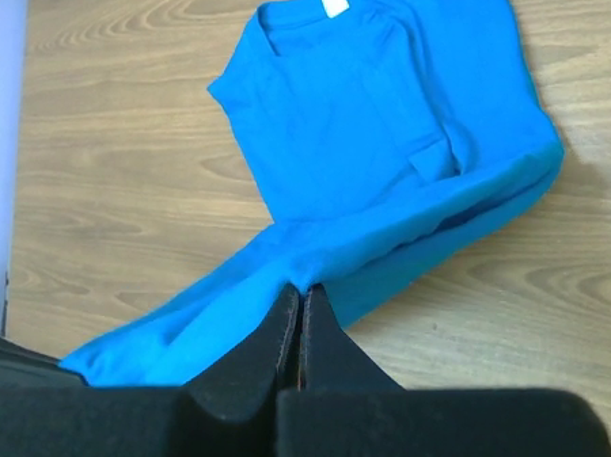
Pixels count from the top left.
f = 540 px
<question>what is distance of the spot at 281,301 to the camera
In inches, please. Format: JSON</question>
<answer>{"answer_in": 5}</answer>
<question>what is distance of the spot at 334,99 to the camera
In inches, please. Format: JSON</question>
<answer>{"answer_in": 15}</answer>
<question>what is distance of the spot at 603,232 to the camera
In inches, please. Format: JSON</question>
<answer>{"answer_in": 11}</answer>
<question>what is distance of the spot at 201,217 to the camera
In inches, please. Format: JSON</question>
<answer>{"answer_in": 19}</answer>
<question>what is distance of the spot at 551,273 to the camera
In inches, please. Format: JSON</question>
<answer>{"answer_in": 12}</answer>
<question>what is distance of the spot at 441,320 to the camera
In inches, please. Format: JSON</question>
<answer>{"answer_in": 14}</answer>
